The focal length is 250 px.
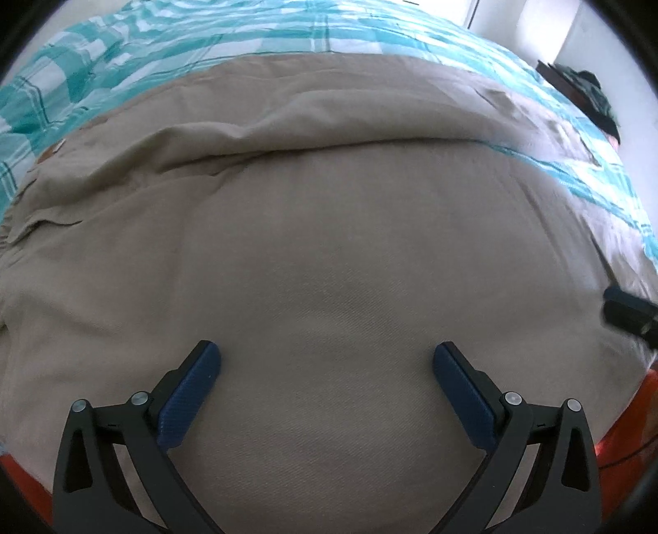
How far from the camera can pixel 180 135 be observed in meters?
0.131

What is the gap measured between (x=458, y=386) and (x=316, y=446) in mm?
56

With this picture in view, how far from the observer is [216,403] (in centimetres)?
8.5

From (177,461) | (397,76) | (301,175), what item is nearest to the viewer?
(177,461)

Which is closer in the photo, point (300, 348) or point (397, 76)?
point (300, 348)

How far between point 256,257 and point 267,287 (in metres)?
0.016

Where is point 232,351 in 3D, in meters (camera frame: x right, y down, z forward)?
(-0.038, 0.032, 0.094)

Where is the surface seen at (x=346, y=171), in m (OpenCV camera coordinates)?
(0.012, -0.059, 0.141)

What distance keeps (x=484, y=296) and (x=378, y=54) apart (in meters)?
0.330

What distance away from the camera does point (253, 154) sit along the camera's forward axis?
0.144 metres

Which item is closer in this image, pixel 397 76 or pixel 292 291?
pixel 292 291

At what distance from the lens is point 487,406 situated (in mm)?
61

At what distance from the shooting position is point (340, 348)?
3.73 inches

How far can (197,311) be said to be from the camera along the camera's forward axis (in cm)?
9.9

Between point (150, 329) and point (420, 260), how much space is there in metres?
0.131

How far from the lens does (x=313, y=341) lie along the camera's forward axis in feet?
0.313

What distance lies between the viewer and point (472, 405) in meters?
0.067

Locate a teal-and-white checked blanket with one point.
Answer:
(255, 37)
